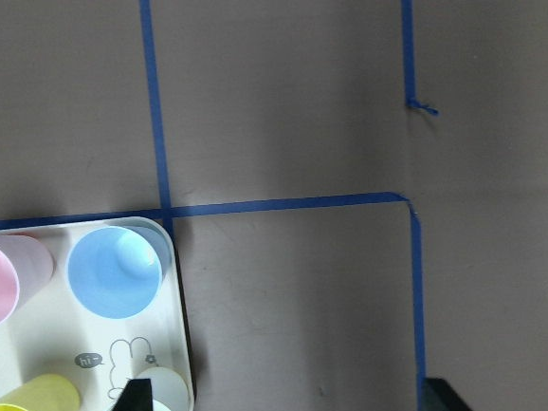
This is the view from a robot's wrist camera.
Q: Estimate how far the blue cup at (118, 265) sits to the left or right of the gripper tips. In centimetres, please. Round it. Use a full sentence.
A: The left/right gap between the gripper fingers and the blue cup at (118, 265) measures 14 centimetres left.
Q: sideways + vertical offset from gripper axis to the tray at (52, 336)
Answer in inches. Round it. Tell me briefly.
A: Move 8 inches left and 3 inches down.
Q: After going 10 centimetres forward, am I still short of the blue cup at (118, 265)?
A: yep
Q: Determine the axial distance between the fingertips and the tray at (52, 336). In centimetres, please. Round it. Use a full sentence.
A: The fingertips would draw even with the tray at (52, 336) after a forward move of 27 centimetres.
